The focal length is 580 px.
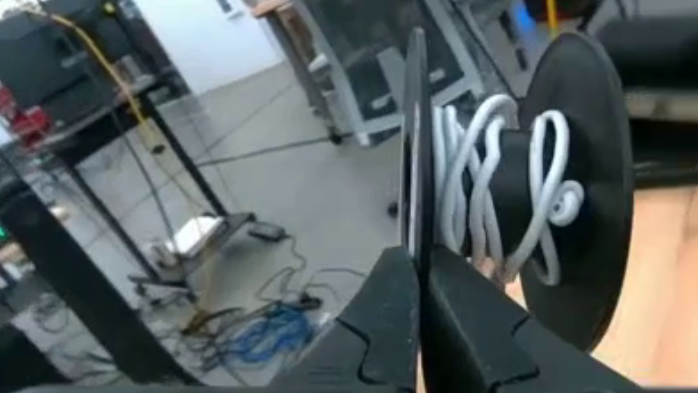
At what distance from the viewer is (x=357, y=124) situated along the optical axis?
2.404m

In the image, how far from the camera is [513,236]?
0.135 meters

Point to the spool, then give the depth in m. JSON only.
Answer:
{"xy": [511, 188], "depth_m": 0.135}

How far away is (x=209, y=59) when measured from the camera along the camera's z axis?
5.967m

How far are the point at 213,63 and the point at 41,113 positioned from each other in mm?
3583

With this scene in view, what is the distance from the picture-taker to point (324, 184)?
3385 mm

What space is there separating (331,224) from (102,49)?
4.346ft

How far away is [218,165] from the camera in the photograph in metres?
4.697

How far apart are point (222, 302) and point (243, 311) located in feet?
0.709

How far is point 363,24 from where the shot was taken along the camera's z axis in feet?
7.367

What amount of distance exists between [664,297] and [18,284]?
258.3 centimetres

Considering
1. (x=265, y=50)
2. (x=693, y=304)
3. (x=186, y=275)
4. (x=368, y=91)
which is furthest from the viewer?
(x=265, y=50)

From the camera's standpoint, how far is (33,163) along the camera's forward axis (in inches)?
107.26

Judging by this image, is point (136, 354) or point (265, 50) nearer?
point (136, 354)

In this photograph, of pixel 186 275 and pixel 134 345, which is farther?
pixel 186 275

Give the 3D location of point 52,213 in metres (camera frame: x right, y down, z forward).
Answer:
(-0.890, 0.049, 1.766)

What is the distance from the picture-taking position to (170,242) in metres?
3.161

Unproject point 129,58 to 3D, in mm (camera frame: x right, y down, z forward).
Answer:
(-1015, -643, 2680)
